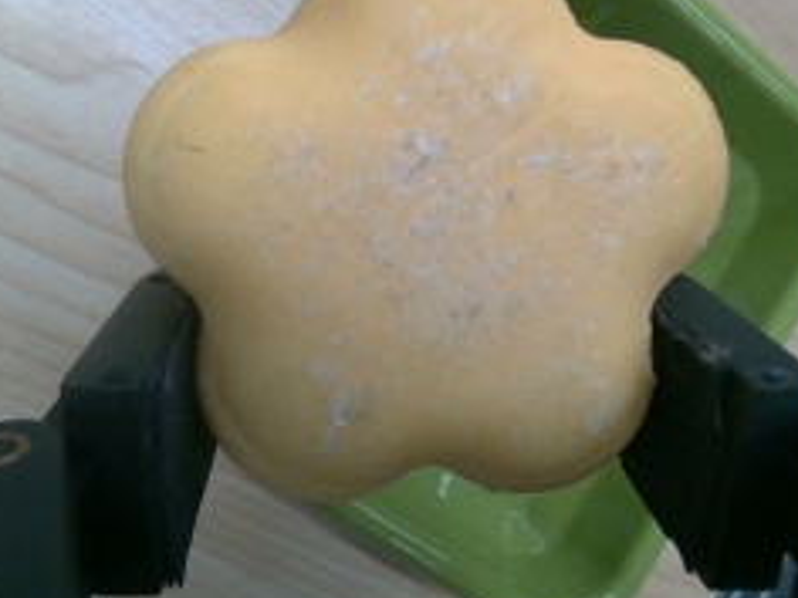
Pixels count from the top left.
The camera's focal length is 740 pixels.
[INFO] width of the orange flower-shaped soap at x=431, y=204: 59 millimeters
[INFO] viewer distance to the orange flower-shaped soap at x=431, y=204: 70 millimeters
